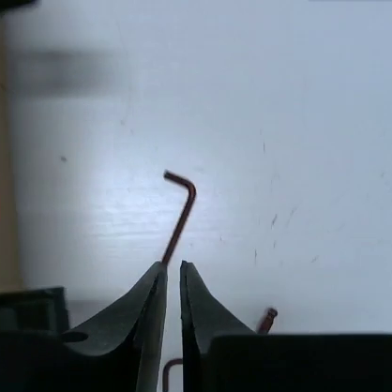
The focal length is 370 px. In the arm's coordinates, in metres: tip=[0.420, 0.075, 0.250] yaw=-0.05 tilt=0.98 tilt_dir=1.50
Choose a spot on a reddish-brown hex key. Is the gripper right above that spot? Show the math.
Reddish-brown hex key: at (183, 215)
Where the gripper would land: (176, 266)
Error right in the picture ~ 0.007 m
Error up in the picture ~ 0.053 m
Picture right, in the arm's axes = (cos(yaw), sin(yaw)) = (cos(-0.05), sin(-0.05)) = (0.999, -0.050)
Picture up, in the arm's axes = (-sin(yaw), cos(yaw)) = (0.050, 0.999)
Move = error right * picture right + error up * picture up = 0.007 * (0.999, -0.050) + 0.053 * (0.050, 0.999) = (0.010, 0.053) m
New position = tip + move = (0.420, 0.075) + (0.010, 0.053) = (0.430, 0.128) m
Distance to move = sqrt(0.010**2 + 0.053**2) = 0.054 m
Lined up (within 0.02 m)? 0.054 >= 0.02, so no
